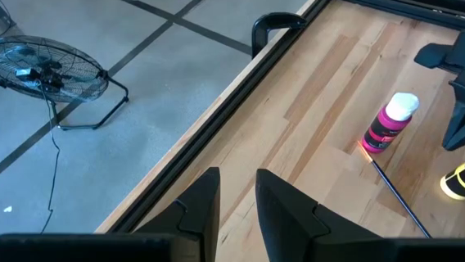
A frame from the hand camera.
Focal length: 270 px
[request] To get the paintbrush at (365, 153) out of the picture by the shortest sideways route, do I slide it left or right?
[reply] right
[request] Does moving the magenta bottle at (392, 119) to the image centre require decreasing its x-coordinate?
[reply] yes
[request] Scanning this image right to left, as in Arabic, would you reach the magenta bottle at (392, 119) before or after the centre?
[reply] before
